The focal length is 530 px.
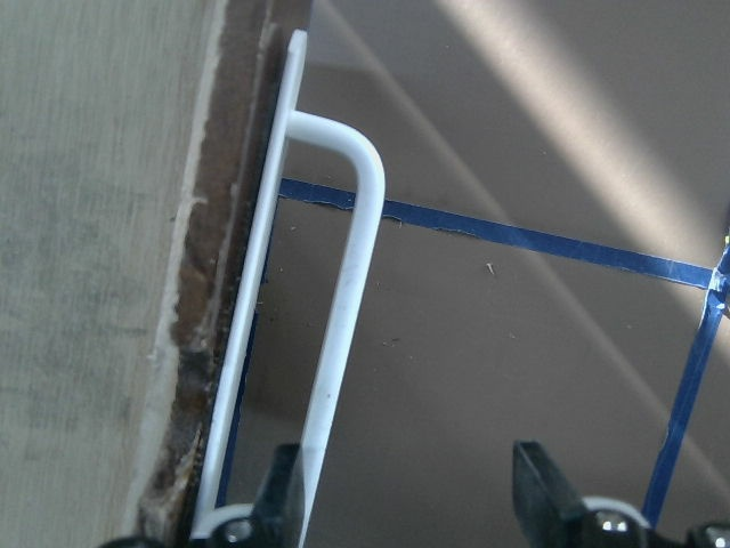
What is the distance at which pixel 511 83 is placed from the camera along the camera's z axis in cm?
26.4

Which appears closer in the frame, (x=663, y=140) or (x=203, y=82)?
(x=203, y=82)

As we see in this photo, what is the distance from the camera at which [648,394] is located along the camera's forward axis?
277mm

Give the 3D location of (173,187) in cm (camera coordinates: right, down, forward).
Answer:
(-6.4, -2.9, 17.6)

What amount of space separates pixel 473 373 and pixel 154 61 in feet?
0.682

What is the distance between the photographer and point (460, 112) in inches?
10.55

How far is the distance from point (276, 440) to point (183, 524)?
165mm

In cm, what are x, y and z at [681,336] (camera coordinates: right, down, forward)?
(16.2, 3.1, 27.2)

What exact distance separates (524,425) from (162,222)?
8.28 inches

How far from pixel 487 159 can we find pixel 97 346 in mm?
196

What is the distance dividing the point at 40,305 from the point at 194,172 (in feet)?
0.344

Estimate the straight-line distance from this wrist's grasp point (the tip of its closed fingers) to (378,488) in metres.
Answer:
0.147

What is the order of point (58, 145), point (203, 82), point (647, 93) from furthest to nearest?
point (647, 93)
point (58, 145)
point (203, 82)

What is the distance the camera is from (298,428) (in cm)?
29.5

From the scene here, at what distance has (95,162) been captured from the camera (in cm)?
17.3

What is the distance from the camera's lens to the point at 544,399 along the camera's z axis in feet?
0.923

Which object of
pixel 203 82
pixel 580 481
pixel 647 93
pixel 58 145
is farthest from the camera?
pixel 580 481

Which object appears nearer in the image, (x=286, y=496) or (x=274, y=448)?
(x=286, y=496)

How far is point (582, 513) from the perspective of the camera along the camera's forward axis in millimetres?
113

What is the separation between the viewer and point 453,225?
27.5cm

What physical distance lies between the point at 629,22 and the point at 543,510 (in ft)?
0.781

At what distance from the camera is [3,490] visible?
0.619ft

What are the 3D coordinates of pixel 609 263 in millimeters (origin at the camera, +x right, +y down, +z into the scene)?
(124, -7, 271)

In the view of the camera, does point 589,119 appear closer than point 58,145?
No

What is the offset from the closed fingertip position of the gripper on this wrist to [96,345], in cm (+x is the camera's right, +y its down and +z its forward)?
(-10.6, -3.4, 2.2)

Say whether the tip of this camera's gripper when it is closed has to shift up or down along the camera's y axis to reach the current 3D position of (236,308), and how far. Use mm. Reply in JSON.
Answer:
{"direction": "up", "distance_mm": 50}

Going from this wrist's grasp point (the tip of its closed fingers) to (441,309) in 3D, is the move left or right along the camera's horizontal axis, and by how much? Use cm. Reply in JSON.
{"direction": "right", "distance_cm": 2.8}
